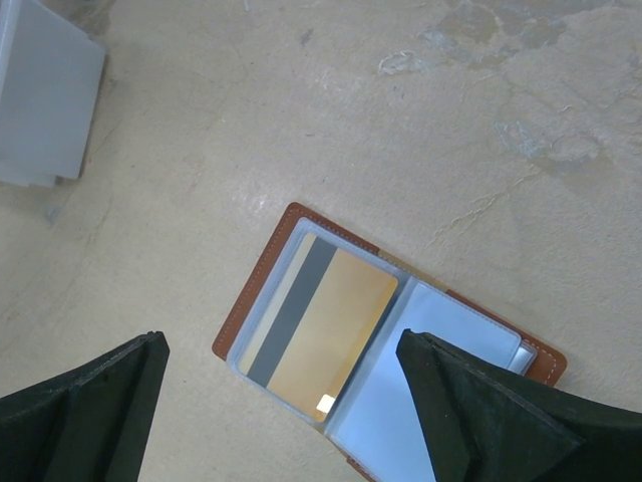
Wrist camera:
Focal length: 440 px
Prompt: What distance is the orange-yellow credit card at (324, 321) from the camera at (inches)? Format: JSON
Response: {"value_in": 8.9}

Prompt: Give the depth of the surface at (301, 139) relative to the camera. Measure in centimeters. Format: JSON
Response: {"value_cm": 26.4}

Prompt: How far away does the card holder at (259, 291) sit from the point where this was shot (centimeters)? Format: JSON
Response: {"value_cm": 25.9}

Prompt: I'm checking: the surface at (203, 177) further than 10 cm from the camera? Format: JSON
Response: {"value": true}

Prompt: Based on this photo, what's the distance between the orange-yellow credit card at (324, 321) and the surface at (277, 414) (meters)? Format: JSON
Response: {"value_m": 0.068}

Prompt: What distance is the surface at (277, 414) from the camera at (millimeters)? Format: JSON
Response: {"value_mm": 250}

